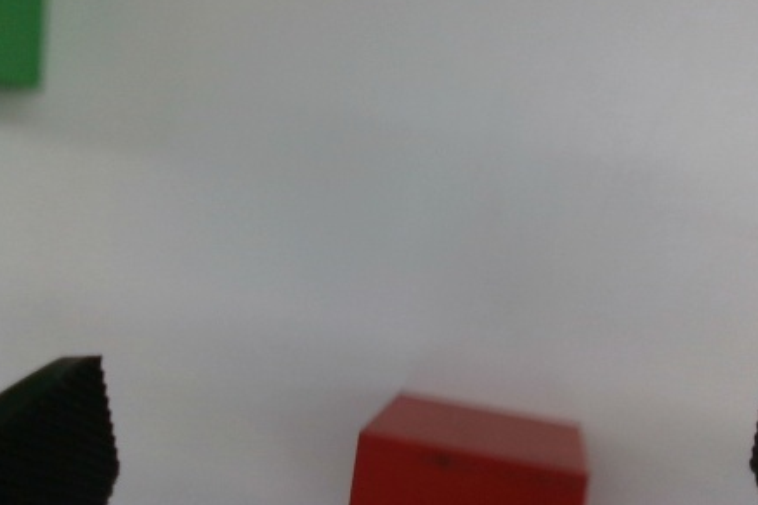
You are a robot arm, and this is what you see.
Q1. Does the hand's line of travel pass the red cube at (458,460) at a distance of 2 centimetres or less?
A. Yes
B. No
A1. B.

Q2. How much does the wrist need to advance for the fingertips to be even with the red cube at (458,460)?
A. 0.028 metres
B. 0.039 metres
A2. B.

